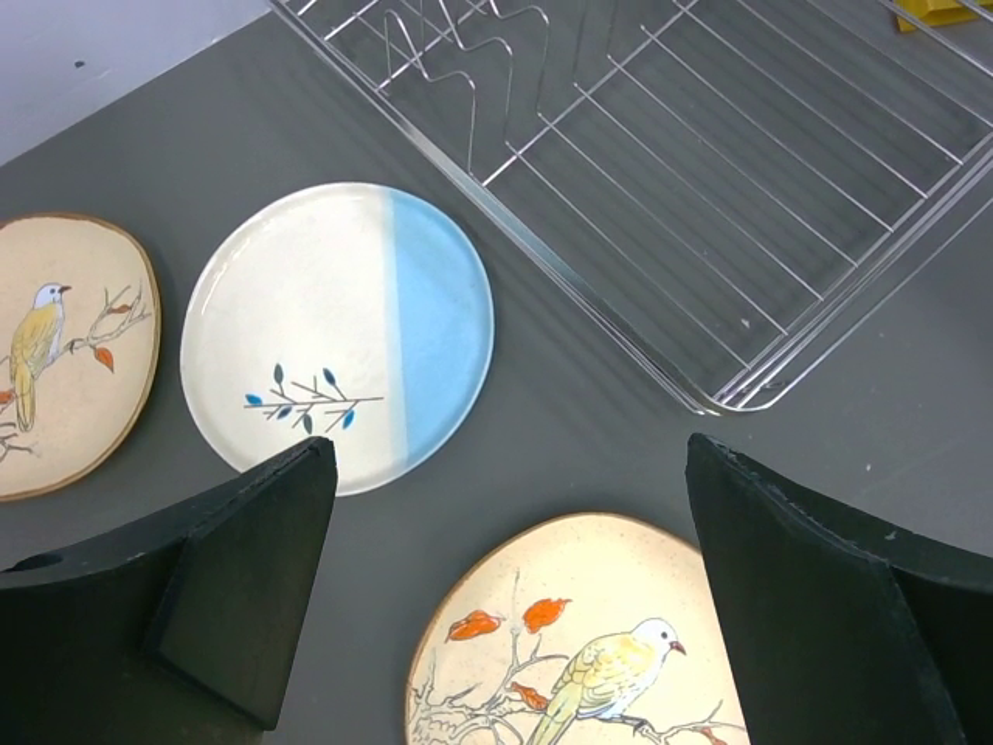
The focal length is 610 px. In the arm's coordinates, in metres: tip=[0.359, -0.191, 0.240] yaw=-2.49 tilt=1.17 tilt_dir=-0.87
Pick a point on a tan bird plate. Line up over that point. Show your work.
Tan bird plate: pixel (81, 325)
Going straight down, the gripper lands at: (556, 512)
Gap right in the image ≈ -0.321 m
Gap up in the image ≈ 0.124 m
Image right, in the arm's axes = (cos(yaw), sin(yaw)) = (cos(-2.49), sin(-2.49)) = (-0.795, -0.606)
Image up, in the arm's axes = (-sin(yaw), cos(yaw)) = (0.606, -0.795)
Move = gap right · image right + gap up · image up = -0.321 · (-0.795, -0.606) + 0.124 · (0.606, -0.795) = (0.330, 0.096) m
Target = tip + move = (0.359, -0.191) + (0.330, 0.096) = (0.689, -0.095) m
Length of the move = √(0.330² + 0.096²) = 0.344 m
Lined up before the move (within 0.02 m)? 0.344 ≥ 0.02, so no
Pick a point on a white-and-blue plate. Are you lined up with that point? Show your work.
White-and-blue plate: pixel (339, 314)
Going straight down, the gripper lands at: (556, 512)
Gap right in the image ≈ -0.137 m
Gap up in the image ≈ 0.125 m
Image right, in the arm's axes = (cos(yaw), sin(yaw)) = (cos(-2.49), sin(-2.49)) = (-0.795, -0.606)
Image up, in the arm's axes = (-sin(yaw), cos(yaw)) = (0.606, -0.795)
Move = gap right · image right + gap up · image up = -0.137 · (-0.795, -0.606) + 0.125 · (0.606, -0.795) = (0.185, -0.016) m
Target = tip + move = (0.359, -0.191) + (0.185, -0.016) = (0.544, -0.207) m
Length of the move = √(0.185² + (-0.016)²) = 0.186 m
Lined up (within 0.02 m)? 0.186 ≥ 0.02, so no
